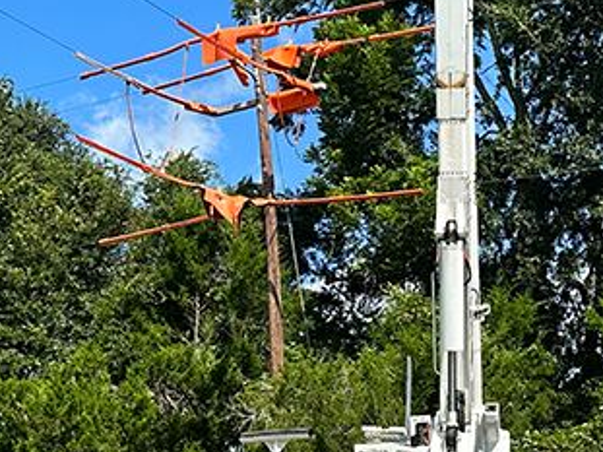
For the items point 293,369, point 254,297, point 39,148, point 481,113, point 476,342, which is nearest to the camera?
point 476,342

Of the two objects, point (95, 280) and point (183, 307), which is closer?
point (183, 307)

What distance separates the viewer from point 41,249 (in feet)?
128

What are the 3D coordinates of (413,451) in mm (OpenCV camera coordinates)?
(1228, 2456, 14344)

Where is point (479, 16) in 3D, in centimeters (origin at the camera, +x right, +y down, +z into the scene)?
(465, -545, 3457)

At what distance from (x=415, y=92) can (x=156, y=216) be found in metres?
10.3

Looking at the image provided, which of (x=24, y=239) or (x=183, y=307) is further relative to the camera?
(x=24, y=239)

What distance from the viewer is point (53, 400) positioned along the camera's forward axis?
24569mm

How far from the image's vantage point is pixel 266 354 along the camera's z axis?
30.2m

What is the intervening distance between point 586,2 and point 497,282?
25.0ft

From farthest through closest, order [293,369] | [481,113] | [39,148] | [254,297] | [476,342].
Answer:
[39,148], [481,113], [254,297], [293,369], [476,342]

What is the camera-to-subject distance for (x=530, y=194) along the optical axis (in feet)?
109

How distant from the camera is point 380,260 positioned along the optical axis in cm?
3323

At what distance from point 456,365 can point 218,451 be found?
1300 centimetres

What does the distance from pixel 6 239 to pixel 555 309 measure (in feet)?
55.3

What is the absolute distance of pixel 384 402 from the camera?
2303 cm

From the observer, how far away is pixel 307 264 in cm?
3727

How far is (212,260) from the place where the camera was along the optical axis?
98.6ft

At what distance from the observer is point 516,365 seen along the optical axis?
2493cm

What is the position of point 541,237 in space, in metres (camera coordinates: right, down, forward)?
(6.10, 0.30, 33.40)

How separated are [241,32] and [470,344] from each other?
9599mm

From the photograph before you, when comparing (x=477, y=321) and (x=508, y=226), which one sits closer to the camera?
(x=477, y=321)

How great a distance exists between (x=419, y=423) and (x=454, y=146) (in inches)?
129
